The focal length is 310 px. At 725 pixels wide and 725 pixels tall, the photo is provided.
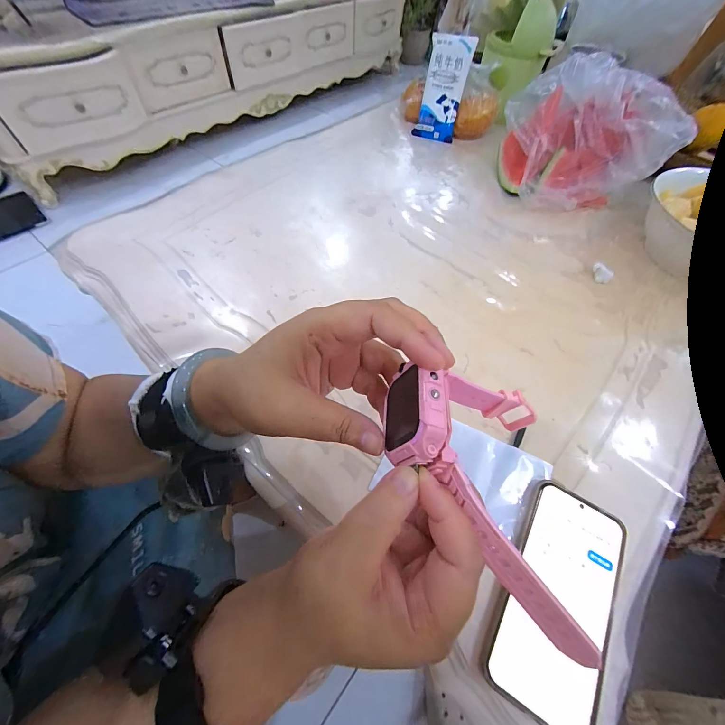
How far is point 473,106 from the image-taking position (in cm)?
64.5

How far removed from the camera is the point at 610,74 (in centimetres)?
46.8

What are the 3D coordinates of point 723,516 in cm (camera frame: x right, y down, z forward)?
(71.7, 30.7, 62.0)

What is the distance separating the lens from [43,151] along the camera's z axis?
45.10 inches

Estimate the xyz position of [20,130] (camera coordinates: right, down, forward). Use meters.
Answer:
(-1.193, -0.809, 1.087)

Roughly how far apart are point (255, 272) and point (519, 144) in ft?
1.58

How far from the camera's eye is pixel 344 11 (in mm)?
1713

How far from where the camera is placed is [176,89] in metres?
1.39

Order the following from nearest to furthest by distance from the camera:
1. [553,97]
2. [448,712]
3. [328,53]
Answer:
[553,97] → [448,712] → [328,53]

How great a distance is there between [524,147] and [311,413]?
1.956 feet

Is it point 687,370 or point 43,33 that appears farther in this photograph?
point 43,33

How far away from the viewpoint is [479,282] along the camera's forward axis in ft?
1.46

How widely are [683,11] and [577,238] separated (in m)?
0.51

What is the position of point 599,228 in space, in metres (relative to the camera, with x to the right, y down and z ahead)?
(0.398, -0.225, 0.523)

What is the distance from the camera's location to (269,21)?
57.18 inches

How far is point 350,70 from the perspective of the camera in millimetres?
1945

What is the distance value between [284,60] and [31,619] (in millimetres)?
2182

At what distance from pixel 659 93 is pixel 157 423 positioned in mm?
774

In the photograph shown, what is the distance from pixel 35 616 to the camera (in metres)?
0.27

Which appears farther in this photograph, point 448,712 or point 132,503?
point 448,712

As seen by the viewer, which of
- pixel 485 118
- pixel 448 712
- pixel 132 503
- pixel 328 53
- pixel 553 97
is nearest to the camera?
pixel 132 503

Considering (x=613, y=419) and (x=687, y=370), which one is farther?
(x=687, y=370)

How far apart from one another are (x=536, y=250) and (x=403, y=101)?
19.66 inches
